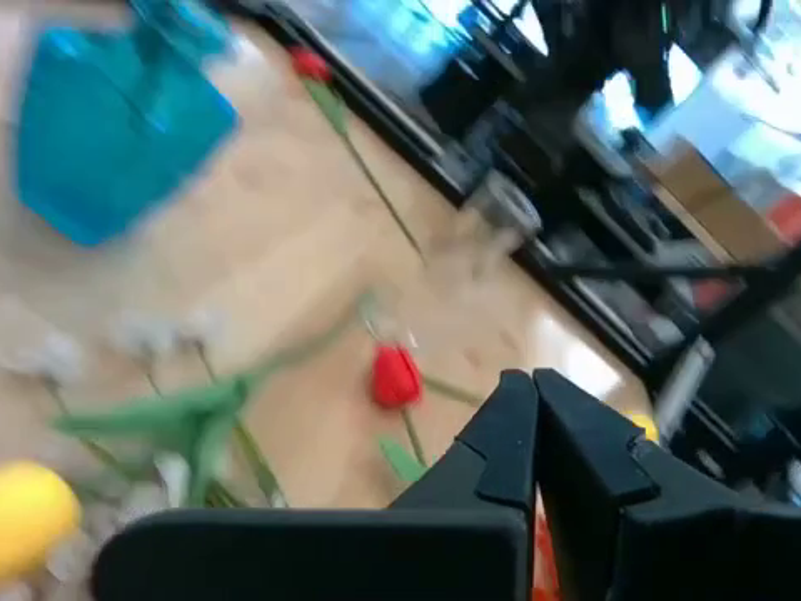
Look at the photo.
depth at the blue vase: 243 millimeters
the red tulip at (x=396, y=374) width, estimated: 31 millimeters
the red tulip at (x=396, y=374) z-depth: 350 millimeters
